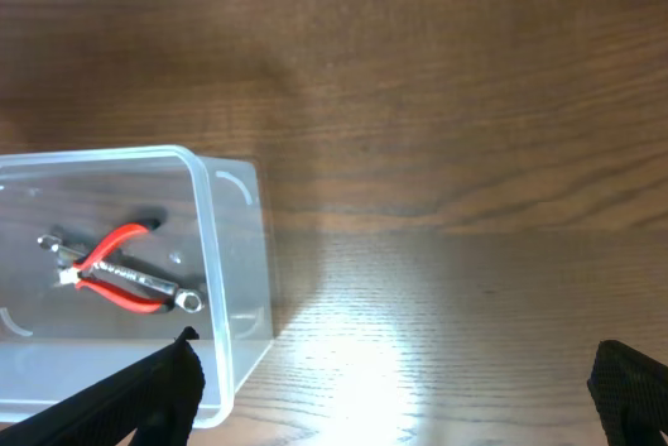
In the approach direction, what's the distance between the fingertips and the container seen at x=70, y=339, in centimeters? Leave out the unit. 23.6
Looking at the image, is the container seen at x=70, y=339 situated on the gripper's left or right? left
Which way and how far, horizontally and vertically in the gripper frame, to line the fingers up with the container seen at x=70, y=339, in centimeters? left: 31.2 and down: 19.0
